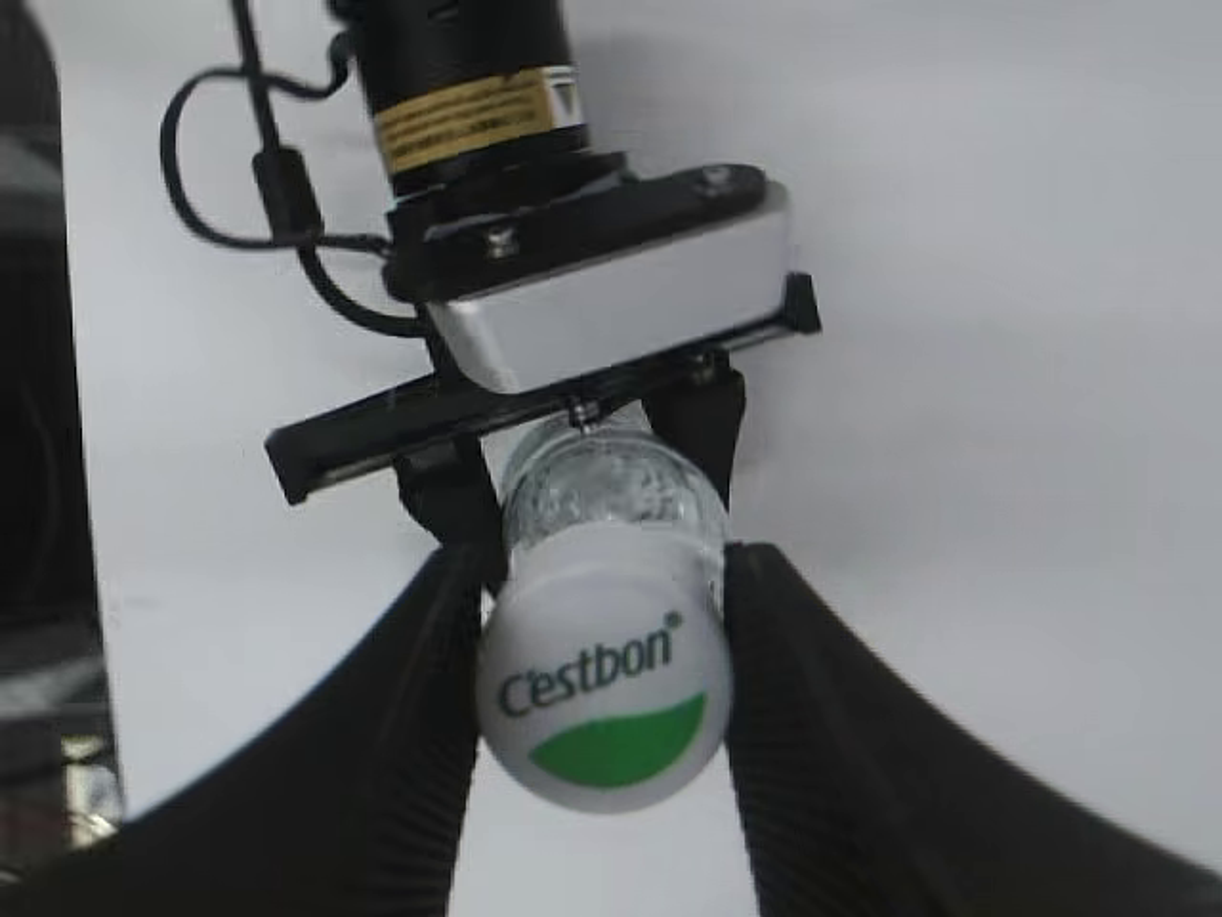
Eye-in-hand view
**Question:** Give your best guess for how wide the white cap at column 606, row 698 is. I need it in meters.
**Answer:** 0.028 m

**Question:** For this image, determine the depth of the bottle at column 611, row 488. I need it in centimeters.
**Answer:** 22.8 cm

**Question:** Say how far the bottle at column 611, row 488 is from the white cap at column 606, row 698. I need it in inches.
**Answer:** 5.0 in

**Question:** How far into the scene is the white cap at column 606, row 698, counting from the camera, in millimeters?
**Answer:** 102 mm

